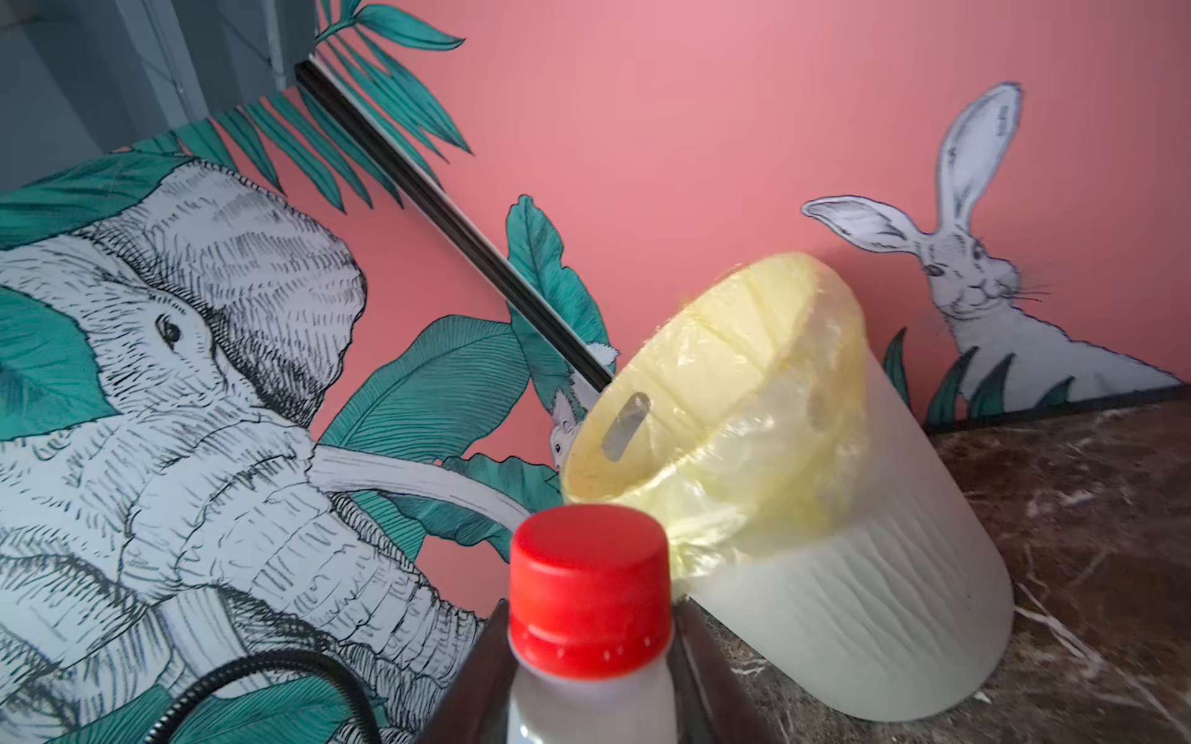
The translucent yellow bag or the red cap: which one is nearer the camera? red cap
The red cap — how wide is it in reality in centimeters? 2.8
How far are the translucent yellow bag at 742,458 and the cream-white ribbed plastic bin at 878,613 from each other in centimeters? 16.3
